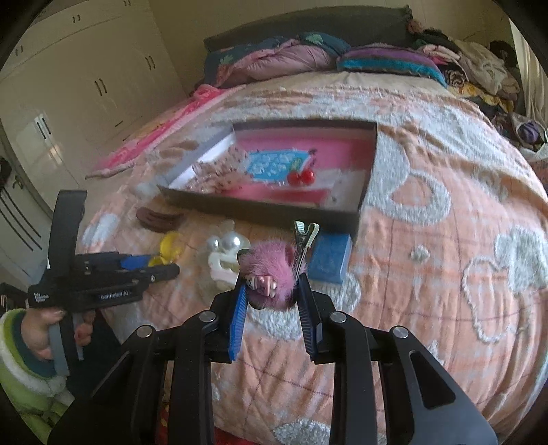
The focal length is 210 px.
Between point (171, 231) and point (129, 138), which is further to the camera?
point (129, 138)

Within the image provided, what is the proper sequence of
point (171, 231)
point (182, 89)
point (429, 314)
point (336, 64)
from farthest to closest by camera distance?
point (182, 89) → point (336, 64) → point (171, 231) → point (429, 314)

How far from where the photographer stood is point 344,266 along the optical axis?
0.163m

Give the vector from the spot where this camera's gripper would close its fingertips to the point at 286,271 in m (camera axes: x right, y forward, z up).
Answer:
(0.005, -0.030, 0.014)

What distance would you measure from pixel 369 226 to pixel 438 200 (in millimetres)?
99

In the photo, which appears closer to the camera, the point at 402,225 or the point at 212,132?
the point at 402,225

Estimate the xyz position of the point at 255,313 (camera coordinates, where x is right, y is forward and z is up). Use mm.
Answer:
(-15, 176, -79)

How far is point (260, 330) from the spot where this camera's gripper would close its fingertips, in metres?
0.065

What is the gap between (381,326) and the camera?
0.136 metres

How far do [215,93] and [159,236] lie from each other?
3.342ft

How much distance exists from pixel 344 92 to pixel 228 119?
37.4 cm

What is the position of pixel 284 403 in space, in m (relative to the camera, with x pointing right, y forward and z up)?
(0.009, 0.119, -0.139)

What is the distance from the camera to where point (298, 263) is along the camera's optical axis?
0.110 metres

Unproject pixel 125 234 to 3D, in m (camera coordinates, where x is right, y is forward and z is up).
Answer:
(-0.261, 0.306, -0.018)

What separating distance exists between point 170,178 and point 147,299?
0.202m

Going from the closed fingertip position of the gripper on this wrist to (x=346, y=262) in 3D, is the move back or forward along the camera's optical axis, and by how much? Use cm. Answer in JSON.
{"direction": "forward", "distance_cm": 4.0}

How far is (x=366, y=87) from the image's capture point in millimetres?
593

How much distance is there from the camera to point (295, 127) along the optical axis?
0.361m

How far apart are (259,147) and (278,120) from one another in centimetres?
6.5

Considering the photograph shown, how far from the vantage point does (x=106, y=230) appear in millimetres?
344

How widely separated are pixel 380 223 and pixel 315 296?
5.69 inches

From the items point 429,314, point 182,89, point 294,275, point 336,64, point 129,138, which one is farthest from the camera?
point 182,89

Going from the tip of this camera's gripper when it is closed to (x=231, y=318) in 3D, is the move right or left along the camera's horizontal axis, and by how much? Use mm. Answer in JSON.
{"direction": "left", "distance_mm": 17}

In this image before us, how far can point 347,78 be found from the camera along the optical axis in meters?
0.758

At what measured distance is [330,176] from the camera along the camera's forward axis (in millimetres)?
222

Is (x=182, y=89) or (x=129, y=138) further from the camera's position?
(x=182, y=89)

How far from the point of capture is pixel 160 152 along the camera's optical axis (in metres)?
0.507
